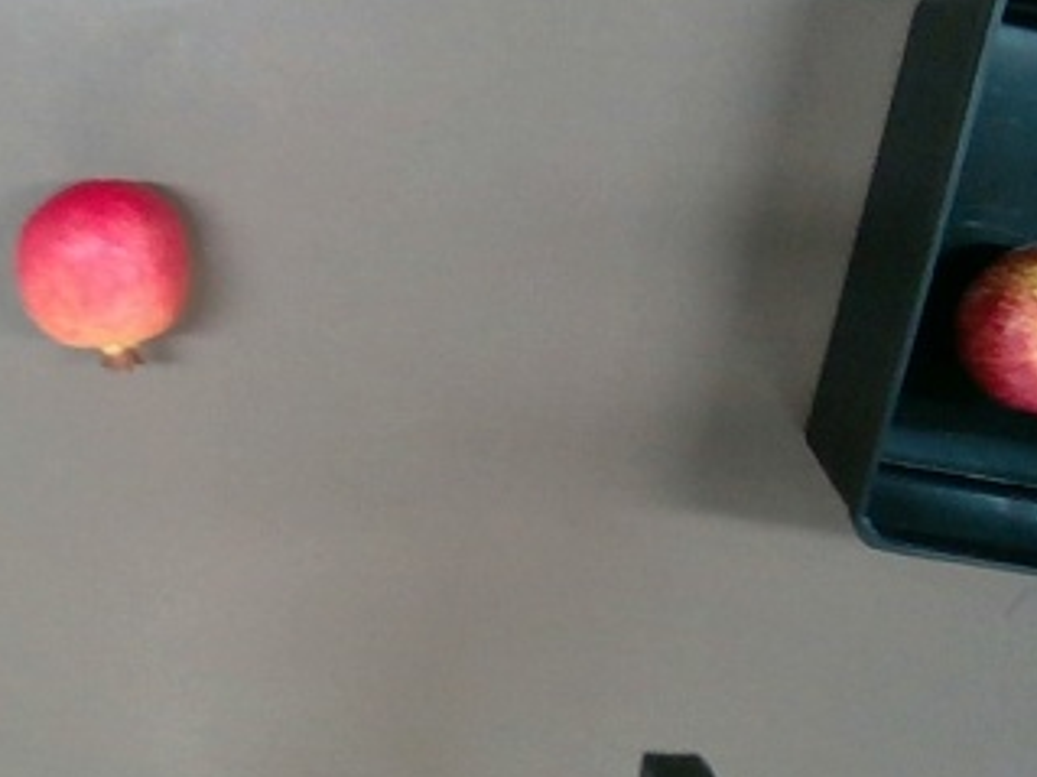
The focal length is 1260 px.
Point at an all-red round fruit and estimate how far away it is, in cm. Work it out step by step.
Location: (108, 245)
Edges: (104, 180), (104, 359)
Apparent span = 359 − 180 = 179 px
Real span ≈ 8.0 cm
Distance = focal length × real span / apparent span = 1260 × 8.0 / 179 = 56.3 cm
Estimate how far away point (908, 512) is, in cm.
59.9
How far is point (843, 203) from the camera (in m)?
0.592
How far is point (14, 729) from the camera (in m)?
0.676
